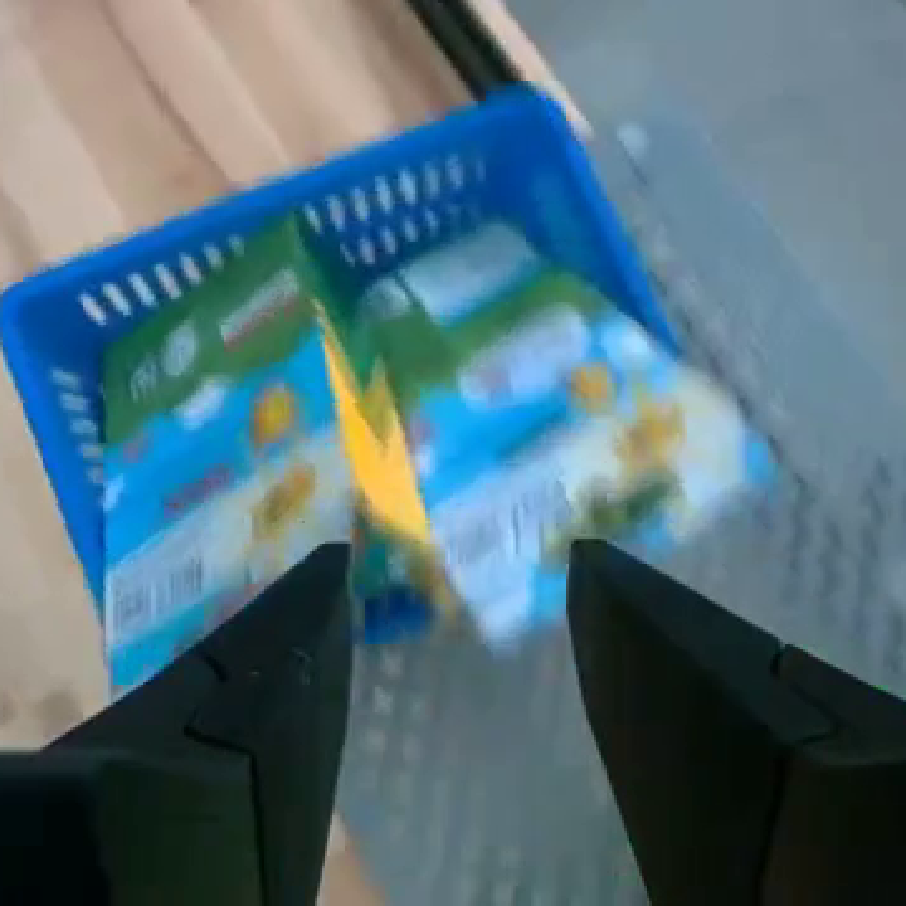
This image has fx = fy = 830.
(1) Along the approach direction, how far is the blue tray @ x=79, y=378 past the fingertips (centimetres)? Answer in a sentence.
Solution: Along where the gripper points, the separation between its tips and the blue tray @ x=79, y=378 is 12.4cm.
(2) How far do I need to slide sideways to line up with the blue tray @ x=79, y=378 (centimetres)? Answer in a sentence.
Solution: I need to move sideways to line up with the blue tray @ x=79, y=378, and the move is 9.9cm left.
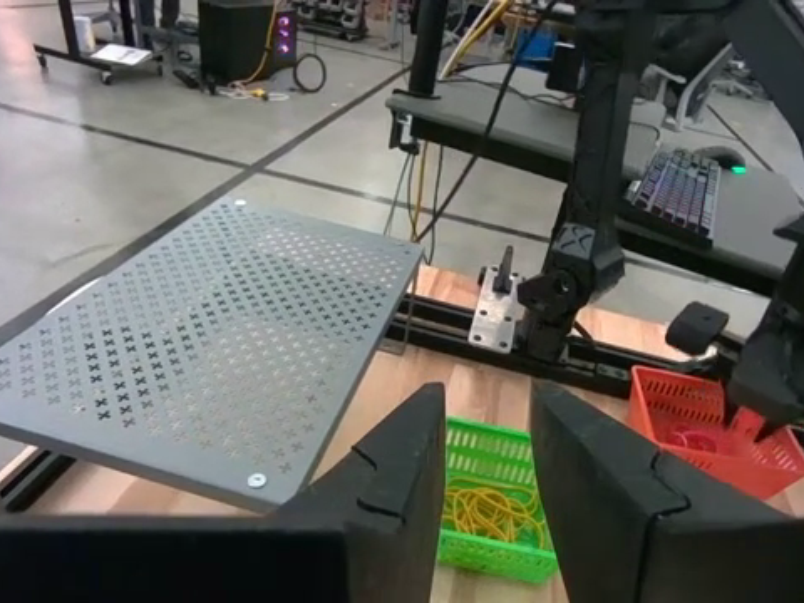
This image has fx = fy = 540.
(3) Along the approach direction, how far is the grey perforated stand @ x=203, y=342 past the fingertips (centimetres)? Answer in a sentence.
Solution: Along where the gripper points, the separation between its tips and the grey perforated stand @ x=203, y=342 is 24.4cm.
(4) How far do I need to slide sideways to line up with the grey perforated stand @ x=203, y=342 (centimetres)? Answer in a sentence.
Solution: I need to move sideways to line up with the grey perforated stand @ x=203, y=342, and the move is 17.5cm left.
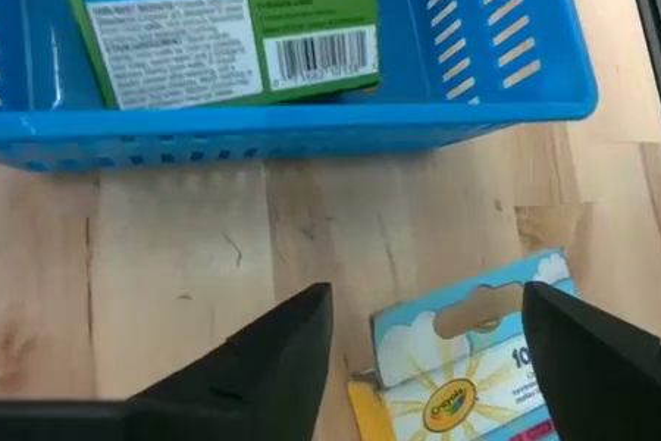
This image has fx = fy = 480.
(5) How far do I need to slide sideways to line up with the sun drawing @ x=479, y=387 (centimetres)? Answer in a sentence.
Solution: I need to move sideways to line up with the sun drawing @ x=479, y=387, and the move is 1.4cm right.
